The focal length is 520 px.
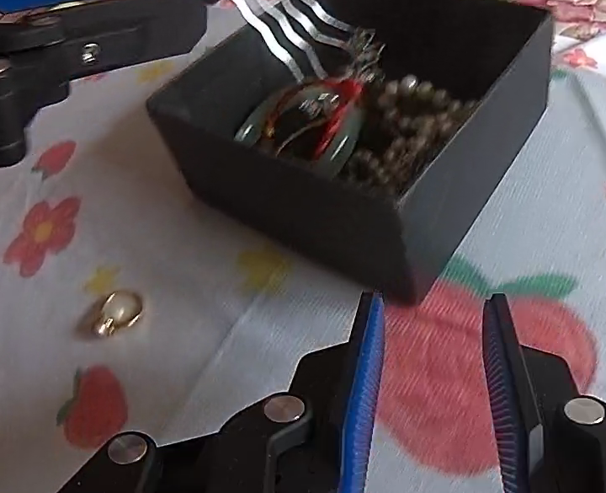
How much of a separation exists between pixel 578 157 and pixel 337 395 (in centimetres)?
17.6

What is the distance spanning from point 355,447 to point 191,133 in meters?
0.14

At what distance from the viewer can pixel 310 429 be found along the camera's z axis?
8.1 centimetres

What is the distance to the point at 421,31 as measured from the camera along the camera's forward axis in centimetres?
23.4

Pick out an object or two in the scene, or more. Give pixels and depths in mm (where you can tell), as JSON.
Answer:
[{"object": "gold ring", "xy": [112, 314]}, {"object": "red cord bracelet", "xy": [332, 108]}, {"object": "black open box", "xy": [310, 197], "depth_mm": 166}]

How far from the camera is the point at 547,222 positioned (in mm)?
188

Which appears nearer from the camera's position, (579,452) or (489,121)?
(579,452)

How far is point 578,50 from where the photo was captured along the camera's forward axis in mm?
653

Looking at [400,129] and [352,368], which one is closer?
[352,368]

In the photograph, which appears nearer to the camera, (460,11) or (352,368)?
(352,368)

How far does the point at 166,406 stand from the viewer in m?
0.18

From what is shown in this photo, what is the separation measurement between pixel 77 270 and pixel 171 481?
7.53 inches

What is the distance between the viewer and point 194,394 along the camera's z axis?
18.4 cm

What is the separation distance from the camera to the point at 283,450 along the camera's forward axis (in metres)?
0.08

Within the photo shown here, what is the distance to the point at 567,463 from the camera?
7.0 centimetres

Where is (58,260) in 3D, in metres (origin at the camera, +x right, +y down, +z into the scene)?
(-0.128, 0.011, 0.248)

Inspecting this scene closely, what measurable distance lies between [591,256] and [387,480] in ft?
0.36

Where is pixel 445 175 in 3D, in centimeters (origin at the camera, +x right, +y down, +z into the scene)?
(4.4, -2.2, 15.4)
